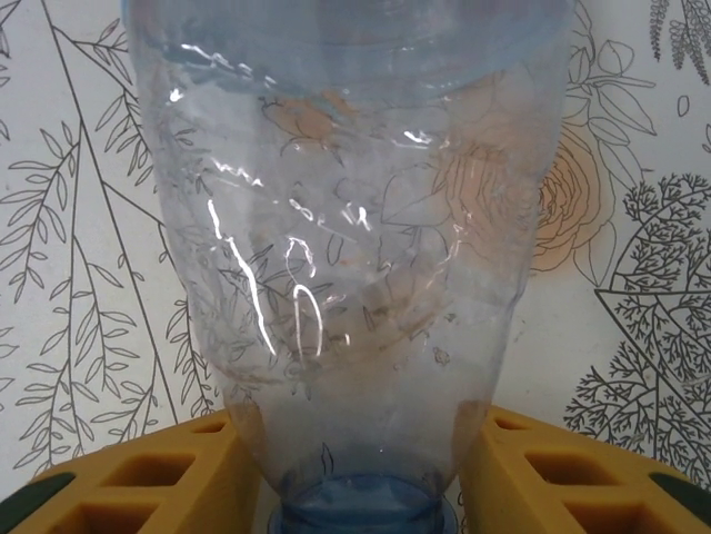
(1) Find the depth of the spot at column 633, row 94. Report lengths in m.
Solution: Around 0.108 m.
(2) Find the depth of the spot at column 599, row 264. Report lengths in m.
Solution: Around 0.103 m.
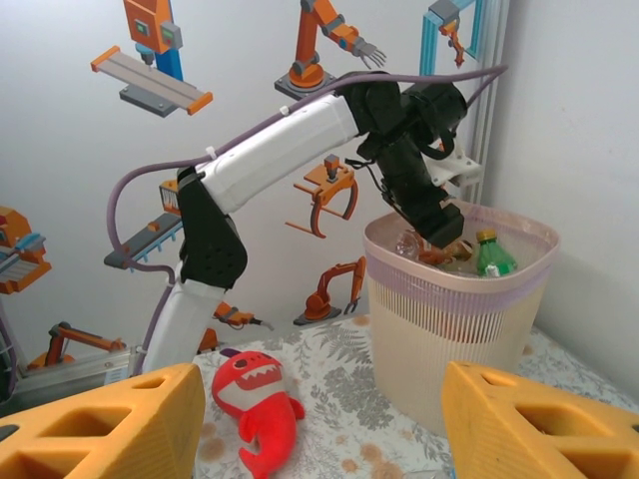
(3) Find the depth of the spot at column 37, row 295. Report lengths in m.
Solution: Around 0.728 m.
(4) Find the depth of the spot at column 308, row 128. Report lengths in m.
Solution: Around 0.423 m.
